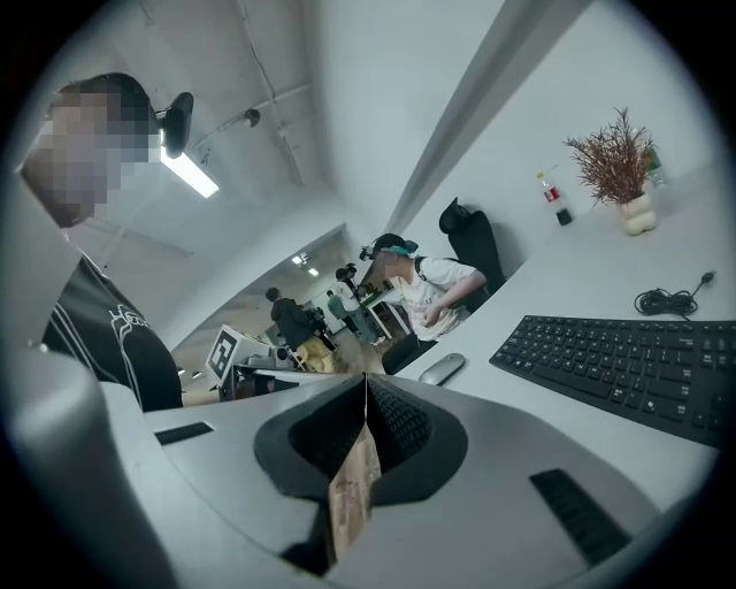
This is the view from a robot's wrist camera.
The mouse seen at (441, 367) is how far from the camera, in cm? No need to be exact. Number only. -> 33
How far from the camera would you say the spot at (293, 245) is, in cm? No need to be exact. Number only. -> 265
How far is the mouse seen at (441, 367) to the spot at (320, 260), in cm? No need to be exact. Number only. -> 426
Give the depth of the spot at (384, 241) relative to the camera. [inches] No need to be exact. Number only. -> 38
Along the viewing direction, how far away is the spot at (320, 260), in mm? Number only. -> 4250
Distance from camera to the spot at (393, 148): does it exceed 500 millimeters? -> yes
